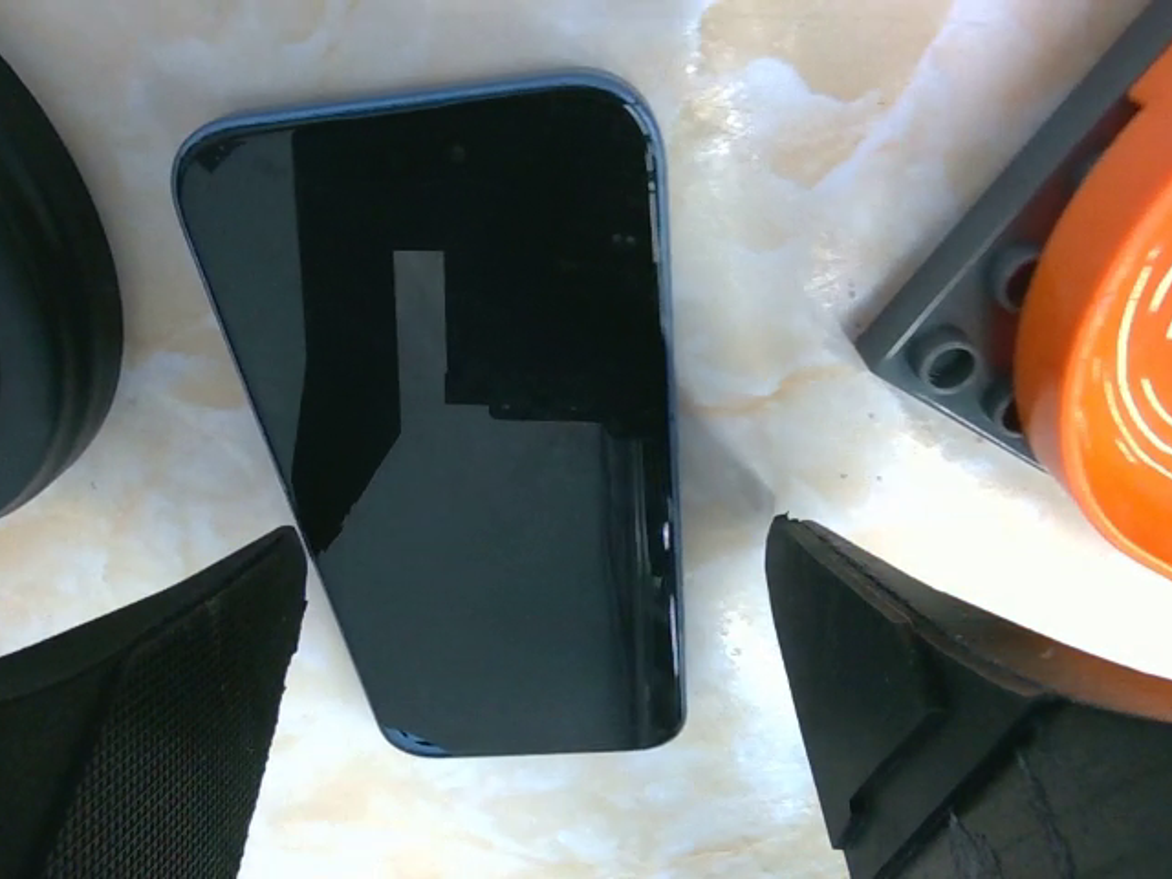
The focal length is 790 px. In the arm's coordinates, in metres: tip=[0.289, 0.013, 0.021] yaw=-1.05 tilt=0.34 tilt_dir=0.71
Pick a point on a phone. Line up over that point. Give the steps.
Phone: pixel (427, 229)
Spot straight below the gripper: (547, 526)
Offset right in the picture ≈ -0.019 m
Offset up in the picture ≈ 0.058 m
Picture right, in the arm's axes = (cos(yaw), sin(yaw)) = (cos(-1.05), sin(-1.05)) = (0.498, -0.867)
Picture up, in the arm's axes = (-sin(yaw), cos(yaw)) = (0.867, 0.498)
Move = offset right × picture right + offset up × picture up = -0.019 × (0.498, -0.867) + 0.058 × (0.867, 0.498) = (0.041, 0.045) m
Goal = tip + move = (0.289, 0.013) + (0.041, 0.045) = (0.330, 0.058) m
Distance to move = √(0.041² + 0.045²) = 0.061 m
Lined up before moving (within 0.02 m)? 0.061 ≥ 0.02, so no
